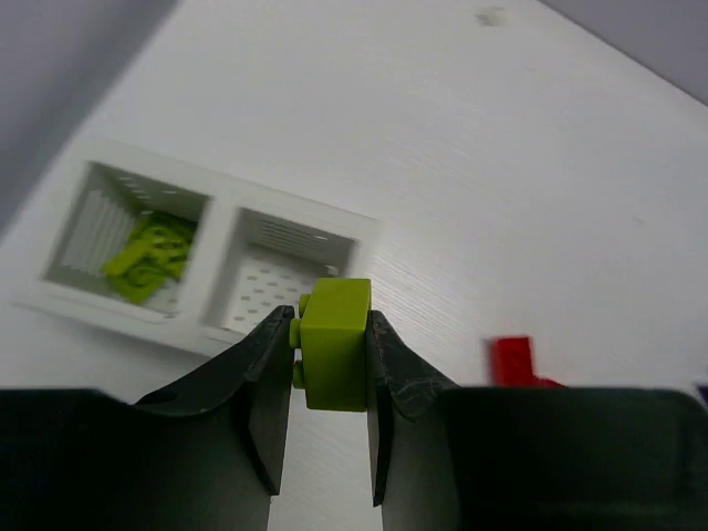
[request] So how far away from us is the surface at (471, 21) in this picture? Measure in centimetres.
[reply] I'd estimate 45.3 centimetres.
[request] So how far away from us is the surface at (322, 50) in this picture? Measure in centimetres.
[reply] I'd estimate 42.6 centimetres.
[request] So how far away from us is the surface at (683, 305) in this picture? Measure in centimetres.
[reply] I'd estimate 43.9 centimetres.
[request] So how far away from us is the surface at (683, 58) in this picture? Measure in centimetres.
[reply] I'd estimate 45.0 centimetres.
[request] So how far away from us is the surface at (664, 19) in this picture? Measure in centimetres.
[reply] I'd estimate 42.7 centimetres.
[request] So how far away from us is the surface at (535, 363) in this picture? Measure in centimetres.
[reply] I'd estimate 40.8 centimetres.
